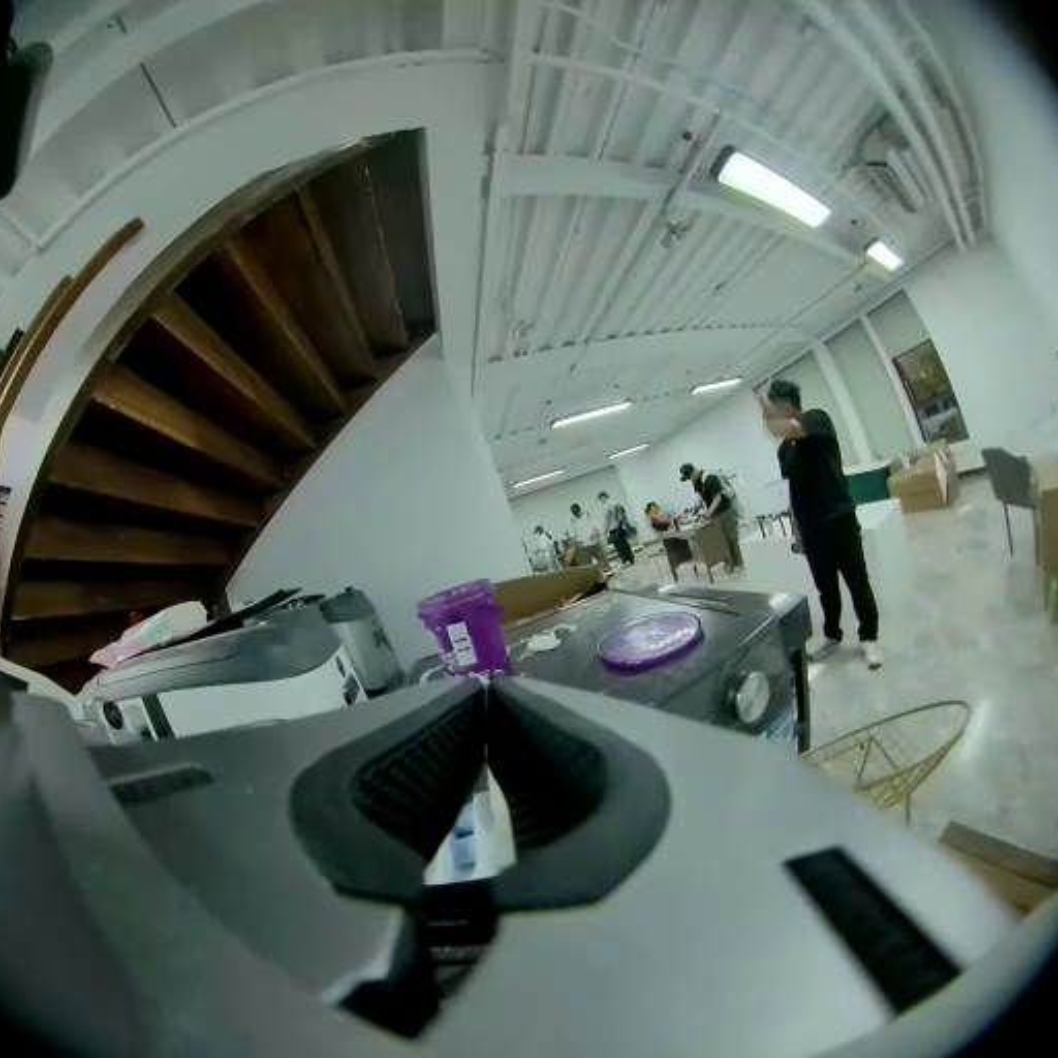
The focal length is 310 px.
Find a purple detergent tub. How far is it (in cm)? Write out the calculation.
Location: (463, 618)
Edges: (436, 644), (501, 623)
Span in pixels = sqrt((501 - 436)^2 + (644 - 623)^2) = 68 px
Physical span ≈ 13.0 cm
Distance = focal length * physical span / span in pixels = 310 * 13.0 / 68 = 59.3 cm
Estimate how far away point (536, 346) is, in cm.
248.1
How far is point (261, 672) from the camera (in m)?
0.432
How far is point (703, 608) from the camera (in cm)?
46.1
